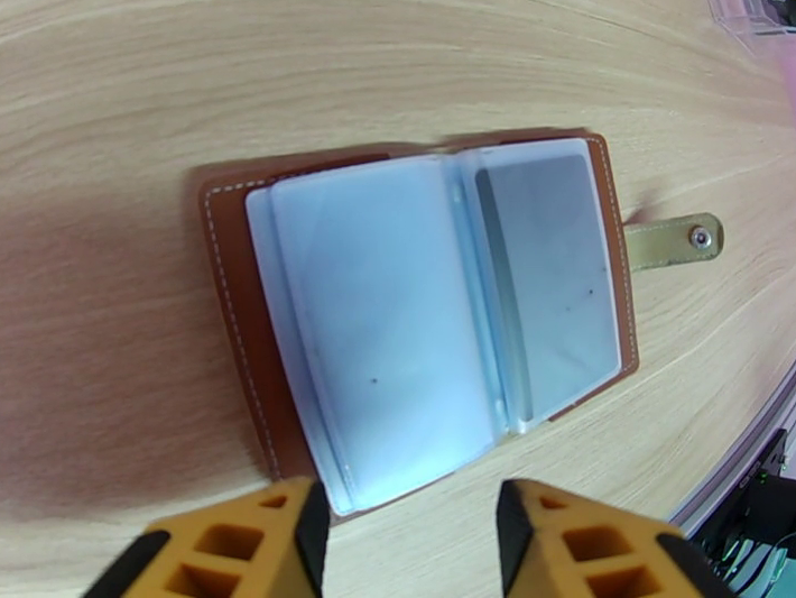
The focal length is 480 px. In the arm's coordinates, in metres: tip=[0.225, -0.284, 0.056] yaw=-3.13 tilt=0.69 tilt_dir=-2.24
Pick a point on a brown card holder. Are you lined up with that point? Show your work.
Brown card holder: pixel (227, 182)
Spot straight below the gripper: (348, 446)
Error right in the picture ≈ -0.031 m
Error up in the picture ≈ 0.072 m
Picture right, in the arm's axes = (cos(yaw), sin(yaw)) = (cos(-3.13), sin(-3.13)) = (-1.000, -0.012)
Picture up, in the arm's axes = (-sin(yaw), cos(yaw)) = (0.012, -1.000)
Move = error right × picture right + error up × picture up = -0.031 × (-1.000, -0.012) + 0.072 × (0.012, -1.000) = (0.032, -0.072) m
Target = tip + move = (0.225, -0.284) + (0.032, -0.072) = (0.257, -0.356) m
Distance to move = √(0.032² + (-0.072)²) = 0.079 m
Lined up (within 0.02 m)? 0.079 ≥ 0.02, so no
